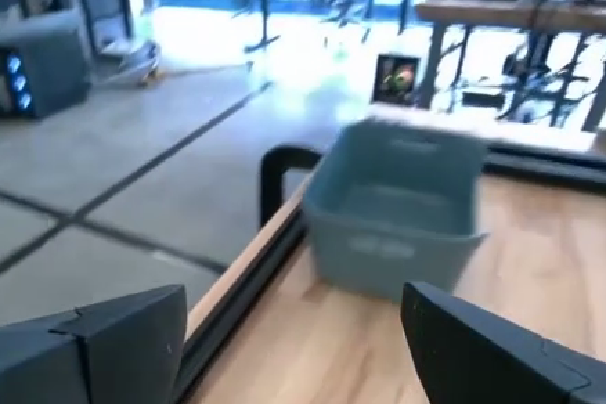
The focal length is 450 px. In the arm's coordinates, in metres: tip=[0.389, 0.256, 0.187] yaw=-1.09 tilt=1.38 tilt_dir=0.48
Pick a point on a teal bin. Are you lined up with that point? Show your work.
Teal bin: pixel (390, 198)
Where the gripper would land if lowered vertically: below the picture
Error right in the picture: about 0.137 m
Error up in the picture: about 0.356 m
Picture right, in the arm's axes = (cos(yaw), sin(yaw)) = (cos(-1.09), sin(-1.09)) = (0.462, -0.887)
Picture up, in the arm's axes = (-sin(yaw), cos(yaw)) = (0.887, 0.462)
Move = error right * picture right + error up * picture up = 0.137 * (0.462, -0.887) + 0.356 * (0.887, 0.462) = (0.379, 0.043) m
Target = tip + move = (0.389, 0.256) + (0.379, 0.043) = (0.768, 0.299) m
Distance to move = sqrt(0.379^2 + 0.043^2) = 0.381 m
Lined up (within 0.02 m)? 0.381 >= 0.02, so no
